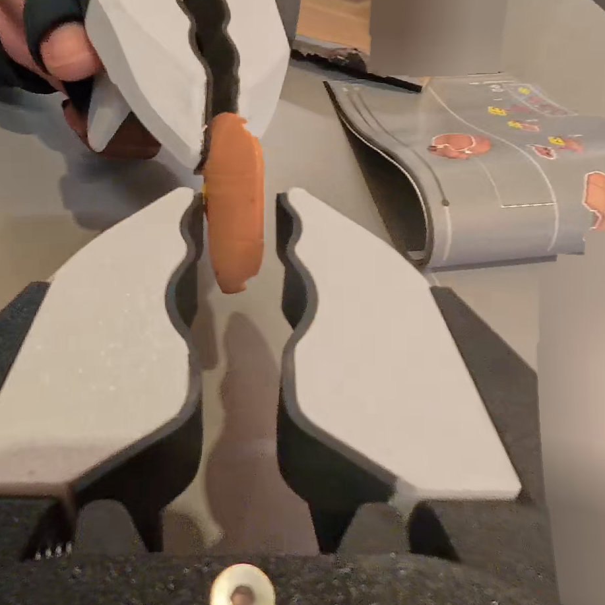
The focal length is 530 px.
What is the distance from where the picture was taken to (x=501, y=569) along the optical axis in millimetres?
63

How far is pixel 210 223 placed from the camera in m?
0.13

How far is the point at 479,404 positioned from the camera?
0.262 feet

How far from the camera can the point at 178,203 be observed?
113mm

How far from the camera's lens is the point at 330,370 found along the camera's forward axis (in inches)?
3.21

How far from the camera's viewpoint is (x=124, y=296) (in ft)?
0.29

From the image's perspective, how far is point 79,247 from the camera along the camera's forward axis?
9.19 inches

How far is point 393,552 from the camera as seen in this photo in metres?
0.06

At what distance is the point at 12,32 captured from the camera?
0.21 m
